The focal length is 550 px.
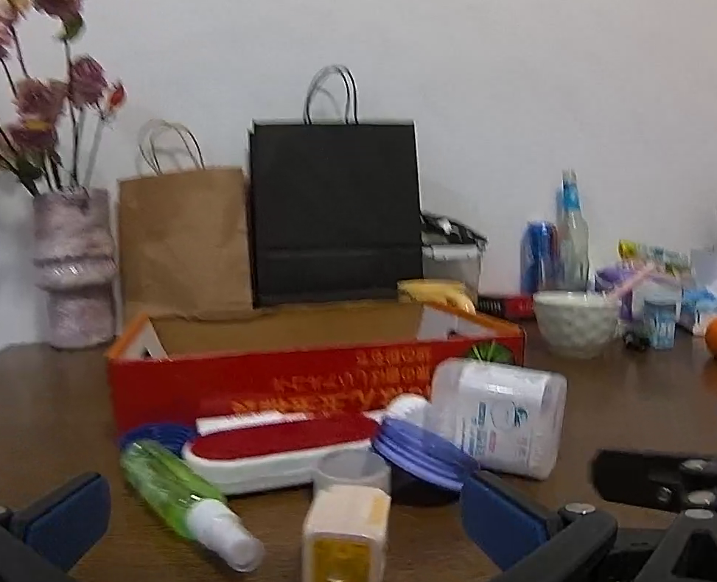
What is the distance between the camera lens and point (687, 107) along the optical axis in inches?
43.04

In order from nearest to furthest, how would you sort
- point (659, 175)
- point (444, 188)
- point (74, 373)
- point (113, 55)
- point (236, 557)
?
1. point (236, 557)
2. point (74, 373)
3. point (113, 55)
4. point (444, 188)
5. point (659, 175)

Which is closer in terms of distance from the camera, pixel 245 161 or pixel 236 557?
pixel 236 557

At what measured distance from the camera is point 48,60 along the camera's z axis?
0.791 meters

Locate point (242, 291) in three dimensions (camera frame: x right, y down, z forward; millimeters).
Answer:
(-177, 0, 826)

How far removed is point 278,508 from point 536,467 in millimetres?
163

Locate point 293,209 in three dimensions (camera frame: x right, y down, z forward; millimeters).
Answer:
(-95, -122, 813)

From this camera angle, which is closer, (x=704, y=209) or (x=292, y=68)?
(x=292, y=68)

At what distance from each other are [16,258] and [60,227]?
18.5cm

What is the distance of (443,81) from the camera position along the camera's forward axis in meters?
0.955

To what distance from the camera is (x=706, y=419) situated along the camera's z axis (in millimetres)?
414

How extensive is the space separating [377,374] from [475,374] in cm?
9.4

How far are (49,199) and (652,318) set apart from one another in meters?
0.887

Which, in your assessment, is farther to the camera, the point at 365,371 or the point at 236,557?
the point at 365,371

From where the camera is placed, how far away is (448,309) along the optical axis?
604 millimetres

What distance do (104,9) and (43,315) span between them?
1.825 ft

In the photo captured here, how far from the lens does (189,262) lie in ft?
2.686

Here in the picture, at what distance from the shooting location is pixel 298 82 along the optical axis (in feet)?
2.939

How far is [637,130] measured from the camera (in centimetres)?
106.2

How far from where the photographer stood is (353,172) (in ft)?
2.710

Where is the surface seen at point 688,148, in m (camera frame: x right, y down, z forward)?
(0.786, -0.348, 1.102)

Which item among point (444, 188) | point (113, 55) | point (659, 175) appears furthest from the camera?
point (659, 175)

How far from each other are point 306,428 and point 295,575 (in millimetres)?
124
